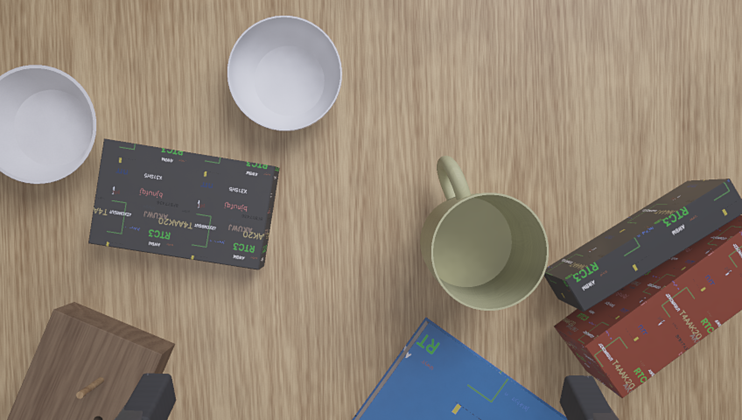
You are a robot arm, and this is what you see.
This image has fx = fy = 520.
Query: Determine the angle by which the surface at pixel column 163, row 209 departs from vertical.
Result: 90 degrees
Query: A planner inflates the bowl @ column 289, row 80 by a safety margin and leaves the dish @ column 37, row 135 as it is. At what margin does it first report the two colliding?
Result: 0.10 metres
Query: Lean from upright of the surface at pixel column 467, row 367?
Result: 90 degrees
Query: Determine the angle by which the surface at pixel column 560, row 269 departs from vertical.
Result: 0 degrees
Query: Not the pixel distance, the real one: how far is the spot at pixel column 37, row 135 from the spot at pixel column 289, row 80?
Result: 0.19 metres
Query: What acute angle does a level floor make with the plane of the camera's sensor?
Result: 2 degrees
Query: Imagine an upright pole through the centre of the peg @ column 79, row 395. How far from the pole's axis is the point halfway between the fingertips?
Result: 0.21 metres
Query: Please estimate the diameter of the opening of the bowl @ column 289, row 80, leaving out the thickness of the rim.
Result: 0.08 metres
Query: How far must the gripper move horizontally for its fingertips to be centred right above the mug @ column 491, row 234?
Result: 0.08 metres
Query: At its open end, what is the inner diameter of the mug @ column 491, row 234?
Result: 0.07 metres
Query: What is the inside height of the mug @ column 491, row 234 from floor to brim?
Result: 0.07 metres
